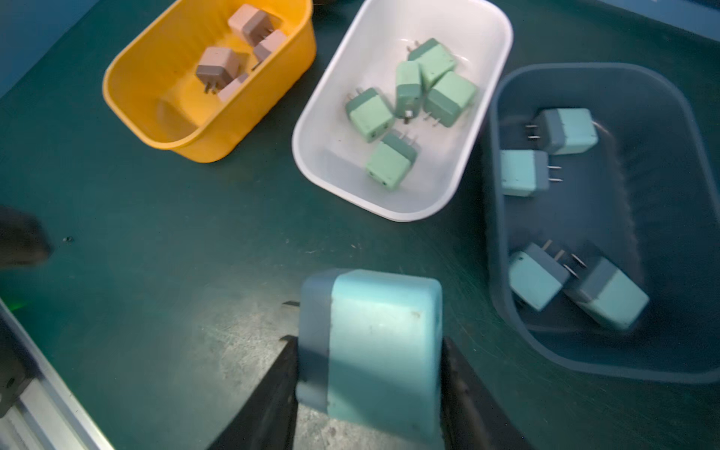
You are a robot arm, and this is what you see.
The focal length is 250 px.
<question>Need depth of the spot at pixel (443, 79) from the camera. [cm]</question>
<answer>about 29.9cm</answer>
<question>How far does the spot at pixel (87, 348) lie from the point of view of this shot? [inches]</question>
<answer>about 11.1in</answer>
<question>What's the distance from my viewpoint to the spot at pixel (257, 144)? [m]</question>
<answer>about 0.327m</answer>
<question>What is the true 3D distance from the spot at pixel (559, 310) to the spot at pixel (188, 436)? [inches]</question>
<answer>about 15.1in</answer>
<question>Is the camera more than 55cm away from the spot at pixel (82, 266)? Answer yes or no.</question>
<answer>no</answer>
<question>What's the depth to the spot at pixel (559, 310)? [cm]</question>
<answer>about 24.8cm</answer>
